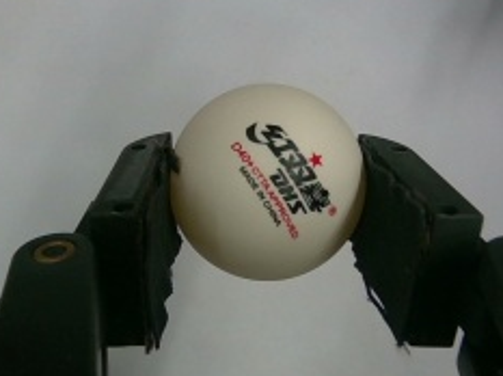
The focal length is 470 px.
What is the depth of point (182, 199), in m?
0.083
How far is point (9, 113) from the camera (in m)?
0.255
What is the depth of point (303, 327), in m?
0.230
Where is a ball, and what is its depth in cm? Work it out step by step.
Position in the image: (266, 184)
Opposite edges: (171, 182), (363, 182)
Apparent span = 363 − 171 = 192 px
Actual span ≈ 3.3 cm
Depth = focal length × actual span ÷ apparent span = 470 × 3.3 ÷ 192 = 8.1 cm
